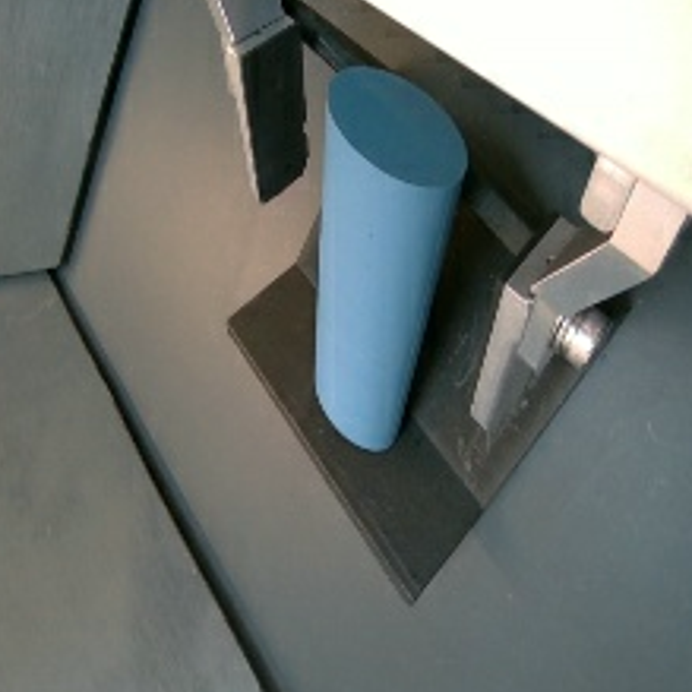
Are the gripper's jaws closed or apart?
The gripper's jaws are apart.
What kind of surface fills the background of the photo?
It is a smooth, plain grey surface with dark seams between panels.
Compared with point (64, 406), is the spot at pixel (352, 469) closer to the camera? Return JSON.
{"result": true}
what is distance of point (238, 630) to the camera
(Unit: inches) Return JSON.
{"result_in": 11.1}
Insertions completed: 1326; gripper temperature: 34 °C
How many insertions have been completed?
1326 insertions
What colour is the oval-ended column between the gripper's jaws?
Blue
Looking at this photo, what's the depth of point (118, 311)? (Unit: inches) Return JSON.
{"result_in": 13.0}
